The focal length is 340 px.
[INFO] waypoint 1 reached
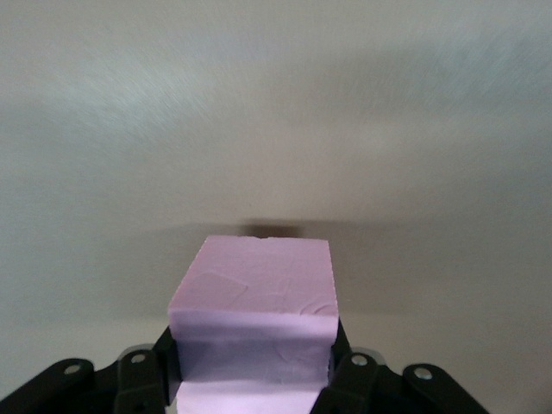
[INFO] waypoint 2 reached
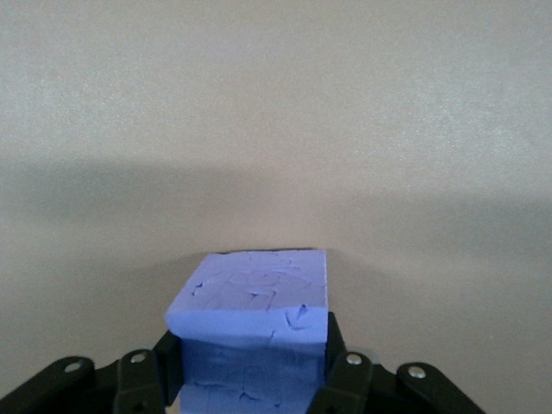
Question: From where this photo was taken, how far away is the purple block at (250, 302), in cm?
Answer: about 12.2 cm

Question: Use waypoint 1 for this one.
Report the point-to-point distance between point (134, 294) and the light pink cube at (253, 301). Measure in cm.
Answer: about 13.3 cm

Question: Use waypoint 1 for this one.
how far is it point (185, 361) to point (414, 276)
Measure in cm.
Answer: about 14.3 cm

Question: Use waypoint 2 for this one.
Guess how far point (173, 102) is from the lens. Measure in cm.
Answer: about 16.9 cm

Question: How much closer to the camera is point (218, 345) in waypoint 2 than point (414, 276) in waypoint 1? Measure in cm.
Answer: 8.5 cm

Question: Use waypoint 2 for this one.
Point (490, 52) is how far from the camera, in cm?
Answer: about 16.0 cm

